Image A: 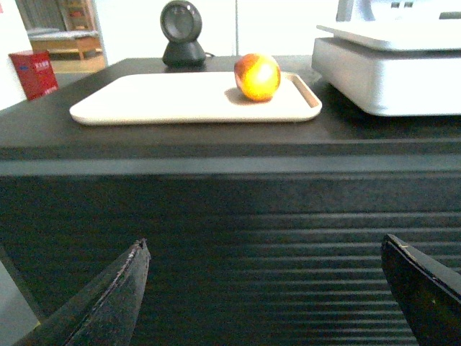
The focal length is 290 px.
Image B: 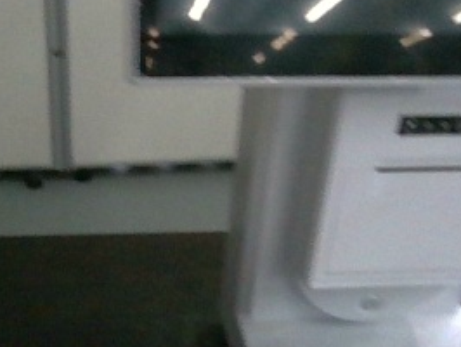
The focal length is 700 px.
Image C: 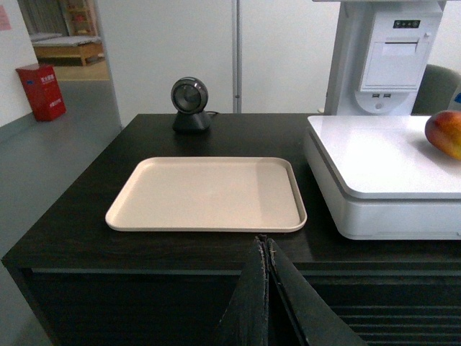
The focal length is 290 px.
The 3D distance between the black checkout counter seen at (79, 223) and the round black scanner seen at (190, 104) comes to 15.5 inches.
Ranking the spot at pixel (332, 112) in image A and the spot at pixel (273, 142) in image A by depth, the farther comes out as the spot at pixel (332, 112) in image A.
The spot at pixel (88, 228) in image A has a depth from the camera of 13.0 inches.
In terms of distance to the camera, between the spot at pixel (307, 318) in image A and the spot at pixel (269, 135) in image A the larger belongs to the spot at pixel (307, 318) in image A.
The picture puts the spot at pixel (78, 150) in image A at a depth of 11.5 inches.
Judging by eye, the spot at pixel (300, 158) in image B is 17.9 inches from the camera.
